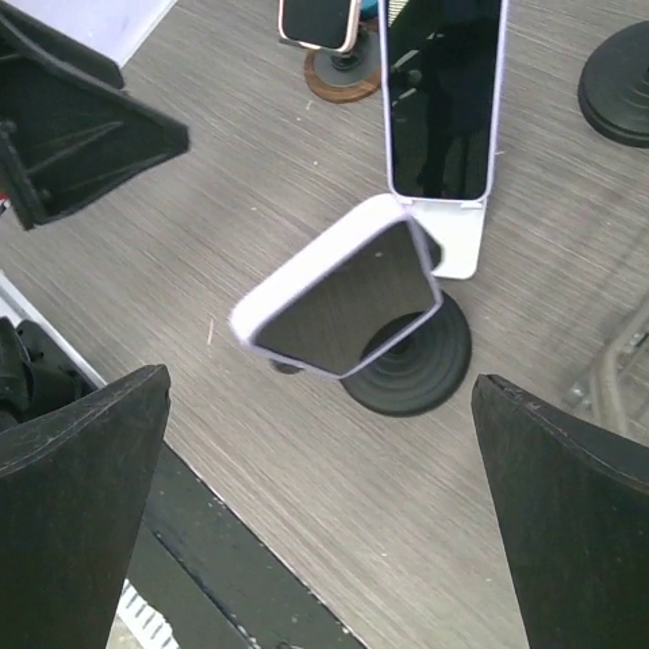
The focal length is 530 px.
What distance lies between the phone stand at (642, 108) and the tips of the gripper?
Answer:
406 mm
